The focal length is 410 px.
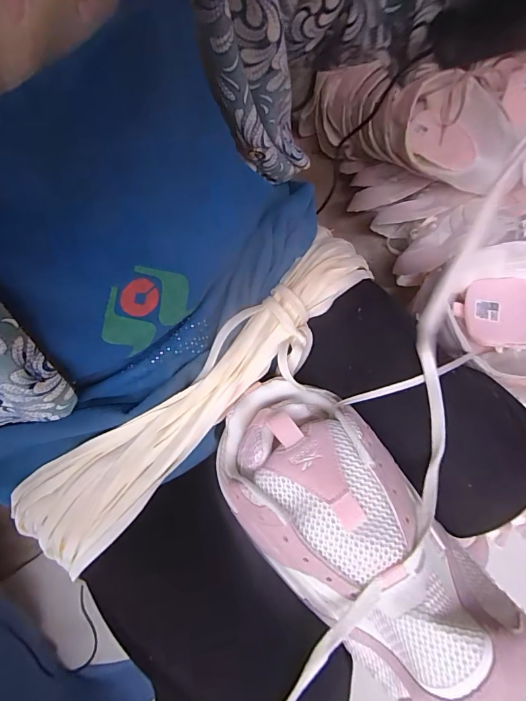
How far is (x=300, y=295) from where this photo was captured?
33.0 cm

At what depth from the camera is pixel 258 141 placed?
282 mm

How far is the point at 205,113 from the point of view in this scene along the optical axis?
0.233 meters

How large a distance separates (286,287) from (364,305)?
6.5 cm

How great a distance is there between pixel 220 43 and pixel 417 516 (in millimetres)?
299

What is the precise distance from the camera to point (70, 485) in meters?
0.290

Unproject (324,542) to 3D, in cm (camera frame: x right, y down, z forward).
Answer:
(3.6, 11.6, 25.3)

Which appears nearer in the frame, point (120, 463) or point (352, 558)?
point (352, 558)

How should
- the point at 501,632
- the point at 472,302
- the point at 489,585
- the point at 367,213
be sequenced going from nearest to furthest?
the point at 501,632, the point at 489,585, the point at 472,302, the point at 367,213

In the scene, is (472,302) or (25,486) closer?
(25,486)

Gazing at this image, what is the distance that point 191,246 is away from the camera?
27.2 centimetres

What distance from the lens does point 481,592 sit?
265 millimetres

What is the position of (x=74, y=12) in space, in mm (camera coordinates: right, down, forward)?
(-76, -136, 156)

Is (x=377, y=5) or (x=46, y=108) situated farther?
(x=377, y=5)

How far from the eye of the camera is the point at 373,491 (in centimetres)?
26.7

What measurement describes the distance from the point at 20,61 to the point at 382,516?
11.60 inches

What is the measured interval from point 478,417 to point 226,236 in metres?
0.226

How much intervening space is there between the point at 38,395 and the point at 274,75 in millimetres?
252

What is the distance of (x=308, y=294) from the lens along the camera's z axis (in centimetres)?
33.0

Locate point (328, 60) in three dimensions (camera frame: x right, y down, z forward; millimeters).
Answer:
(54, -241, 335)

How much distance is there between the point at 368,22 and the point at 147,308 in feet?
0.833

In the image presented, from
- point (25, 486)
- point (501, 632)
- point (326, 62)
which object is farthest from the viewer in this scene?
point (326, 62)

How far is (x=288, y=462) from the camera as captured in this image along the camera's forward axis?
26.9 centimetres
